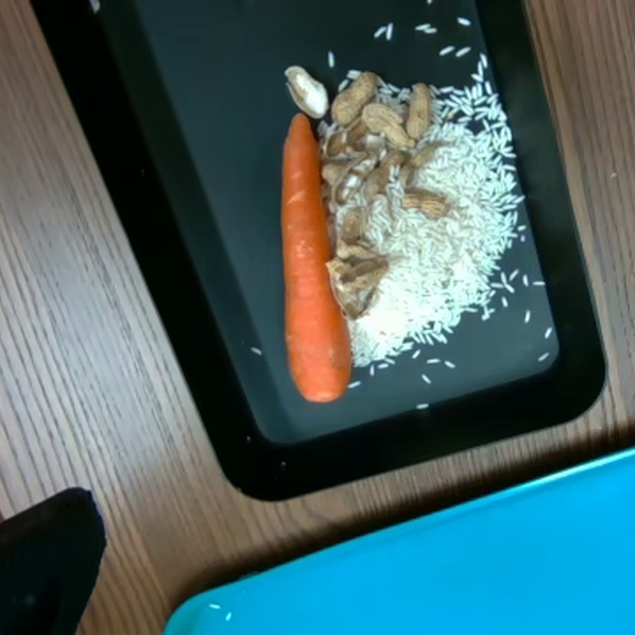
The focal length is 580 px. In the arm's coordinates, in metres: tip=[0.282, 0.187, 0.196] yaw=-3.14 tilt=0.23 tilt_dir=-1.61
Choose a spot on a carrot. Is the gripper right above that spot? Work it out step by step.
Carrot: pixel (316, 334)
Where the gripper would land: (371, 306)
Offset right in the image ~ -0.026 m
Offset up in the image ~ -0.012 m
Image right, in the arm's axes = (cos(yaw), sin(yaw)) = (cos(-3.14), sin(-3.14)) = (-1.000, -0.002)
Image up, in the arm's axes = (-sin(yaw), cos(yaw)) = (0.002, -1.000)
Move = offset right * image right + offset up * image up = -0.026 * (-1.000, -0.002) + (-0.012) * (0.002, -1.000) = (0.026, 0.012) m
Target = tip + move = (0.282, 0.187) + (0.026, 0.012) = (0.308, 0.199) m
Distance to move = sqrt(0.026**2 + 0.012**2) = 0.029 m
Lined up (within 0.02 m)? 0.029 >= 0.02, so no
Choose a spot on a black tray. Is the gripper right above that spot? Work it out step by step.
Black tray: pixel (171, 64)
Where the gripper would land: (371, 306)
Offset right in the image ~ -0.095 m
Offset up in the image ~ 0.110 m
Image right, in the arm's axes = (cos(yaw), sin(yaw)) = (cos(-3.14), sin(-3.14)) = (-1.000, -0.002)
Image up, in the arm's axes = (-sin(yaw), cos(yaw)) = (0.002, -1.000)
Move = offset right * image right + offset up * image up = -0.095 * (-1.000, -0.002) + 0.110 * (0.002, -1.000) = (0.095, -0.110) m
Target = tip + move = (0.282, 0.187) + (0.095, -0.110) = (0.377, 0.077) m
Distance to move = sqrt(0.095**2 + (-0.110)**2) = 0.145 m
Lined up (within 0.02 m)? 0.145 >= 0.02, so no
